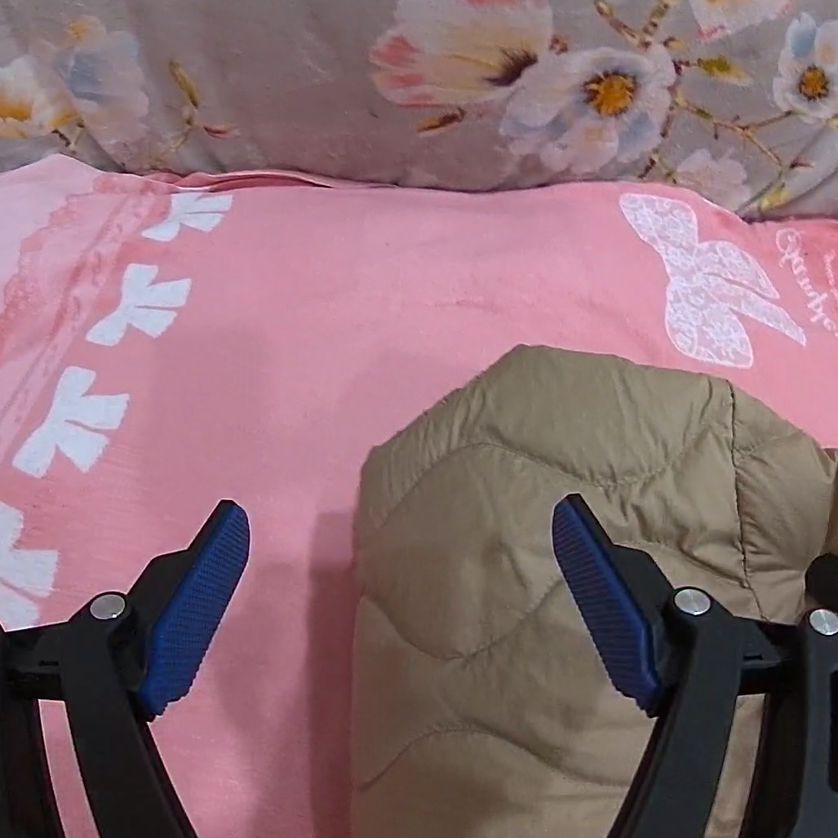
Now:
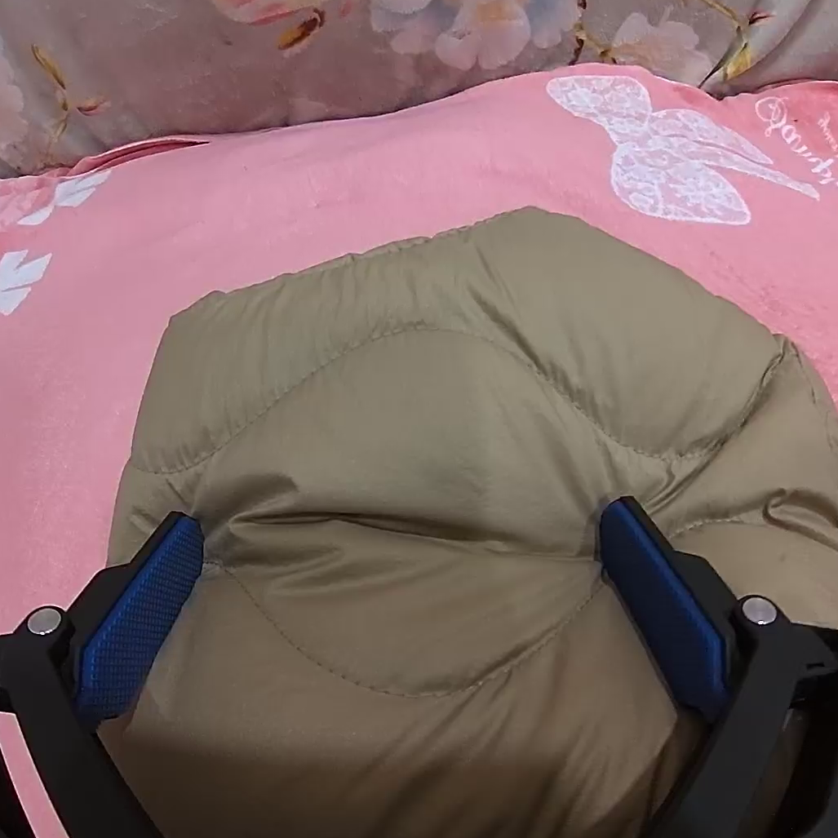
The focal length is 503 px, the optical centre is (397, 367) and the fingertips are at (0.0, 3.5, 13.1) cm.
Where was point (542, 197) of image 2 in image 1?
[620, 334]
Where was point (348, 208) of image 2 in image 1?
[483, 313]
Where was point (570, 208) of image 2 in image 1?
[637, 344]
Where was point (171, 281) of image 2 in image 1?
[335, 346]
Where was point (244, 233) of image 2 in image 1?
[398, 315]
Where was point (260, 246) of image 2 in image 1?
[414, 331]
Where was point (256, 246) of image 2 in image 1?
[411, 329]
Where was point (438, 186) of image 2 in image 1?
[552, 310]
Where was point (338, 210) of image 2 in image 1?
[475, 313]
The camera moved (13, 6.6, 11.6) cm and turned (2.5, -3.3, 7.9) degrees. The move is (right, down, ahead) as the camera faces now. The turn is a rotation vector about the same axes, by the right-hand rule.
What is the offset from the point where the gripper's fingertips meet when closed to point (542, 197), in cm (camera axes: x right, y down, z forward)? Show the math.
Same point in image 1: (620, 334)
Lens distortion: small
Corrected for the turn = (620, 334) rotated by (-2.5, 3.3, -7.9) degrees = (649, 322)
Shift in y = 322 - 197 = 125 px
Pixels from centre = 322 - 367 = -45 px
Depth = (focal length × move down - pixels from centre × move ahead) / shift = (503 × 6.6 - (-45) × 11.6) / 125 = (3319.8 - (-522)) / 125 = 3841.8 / 125 = 30.7 cm
Right of the camera ≈ 9.5 cm
Down from the camera ≈ -11.1 cm
Offset = (right, down, depth) - fingertips = (9.5, -11.1, 30.7) - (0.0, 3.5, 13.1) = (9.5, -14.6, 17.6) cm
Between the fingers? no
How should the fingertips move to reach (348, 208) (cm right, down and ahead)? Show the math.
Same point in image 1: (483, 313)
Lens distortion: small
Corrected for the turn = (483, 313) rotated by (-2.5, 3.3, -7.9) degrees = (506, 321)
Shift in x = 506 - 348 = 158 px
Pixels from centre = 506 - 397 = 109 px
Depth = (focal length × move right - pixels from centre × move ahead) / shift = (503 × 13 - 109 × 11.6) / 158 = (6539 - 1264.4) / 158 = 5274.6 / 158 = 33.4 cm
Right of the camera ≈ -3.4 cm
Down from the camera ≈ -10.9 cm
Offset = (right, down, depth) - fingertips = (-3.4, -10.9, 33.4) - (0.0, 3.5, 13.1) = (-3.4, -14.4, 20.3) cm
Between the fingers? no
